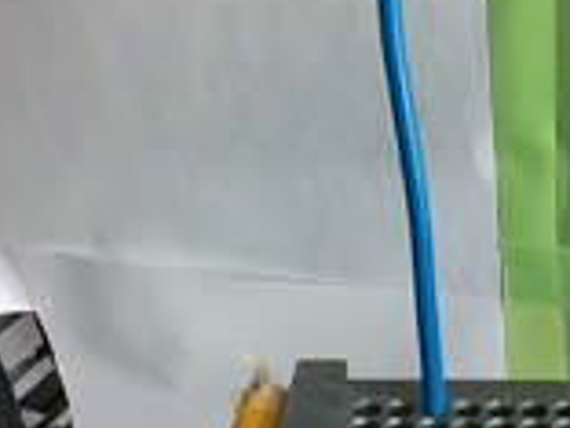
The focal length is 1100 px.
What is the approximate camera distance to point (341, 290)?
18.40 inches

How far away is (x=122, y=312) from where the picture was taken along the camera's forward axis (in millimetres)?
558

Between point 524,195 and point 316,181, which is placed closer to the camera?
point 524,195

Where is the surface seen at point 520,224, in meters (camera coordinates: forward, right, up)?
(0.406, 0.088, -0.004)

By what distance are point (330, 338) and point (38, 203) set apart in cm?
16.0

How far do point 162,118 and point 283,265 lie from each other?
0.080m

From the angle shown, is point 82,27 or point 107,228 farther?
point 107,228

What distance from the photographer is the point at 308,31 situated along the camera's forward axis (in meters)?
0.421

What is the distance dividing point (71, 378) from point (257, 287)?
0.158m

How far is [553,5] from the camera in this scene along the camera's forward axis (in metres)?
0.363

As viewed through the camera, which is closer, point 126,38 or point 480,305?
point 480,305

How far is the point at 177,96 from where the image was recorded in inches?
18.54

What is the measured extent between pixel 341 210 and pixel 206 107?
0.071 meters

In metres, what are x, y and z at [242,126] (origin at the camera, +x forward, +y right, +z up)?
(0.460, -0.017, 0.036)

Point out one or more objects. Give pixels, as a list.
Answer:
- blue cable [407,129]

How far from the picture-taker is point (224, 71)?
1.480ft

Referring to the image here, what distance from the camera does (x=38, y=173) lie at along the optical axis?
53.4cm

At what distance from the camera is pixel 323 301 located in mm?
476
